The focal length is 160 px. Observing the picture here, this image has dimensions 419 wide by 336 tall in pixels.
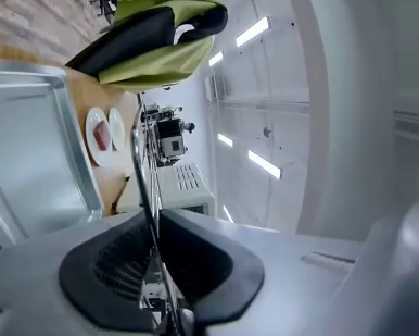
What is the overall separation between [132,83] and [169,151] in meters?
2.71

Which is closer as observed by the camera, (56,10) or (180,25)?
(180,25)

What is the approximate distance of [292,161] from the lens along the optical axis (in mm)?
3542

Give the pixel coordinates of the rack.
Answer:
[146, 172]

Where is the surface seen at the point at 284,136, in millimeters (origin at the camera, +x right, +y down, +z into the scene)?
(1642, -616, 3566)

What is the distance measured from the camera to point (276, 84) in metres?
3.23

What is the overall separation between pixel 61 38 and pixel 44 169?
186.0cm

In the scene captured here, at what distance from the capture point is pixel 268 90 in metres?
3.52

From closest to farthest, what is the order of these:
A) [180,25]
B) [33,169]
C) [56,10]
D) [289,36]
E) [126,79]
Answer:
[33,169] < [180,25] < [126,79] < [56,10] < [289,36]

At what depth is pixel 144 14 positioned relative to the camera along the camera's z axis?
212 mm

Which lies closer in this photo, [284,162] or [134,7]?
[134,7]

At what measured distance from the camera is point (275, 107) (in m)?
3.53

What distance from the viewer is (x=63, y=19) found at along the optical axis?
789 millimetres

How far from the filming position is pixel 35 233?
125mm

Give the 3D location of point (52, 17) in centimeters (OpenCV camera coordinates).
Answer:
(-137.2, -138.9, 63.1)

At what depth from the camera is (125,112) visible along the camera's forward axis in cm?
64.1

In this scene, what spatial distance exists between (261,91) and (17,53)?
426.7 cm

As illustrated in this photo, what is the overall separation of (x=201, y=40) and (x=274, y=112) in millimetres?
3659
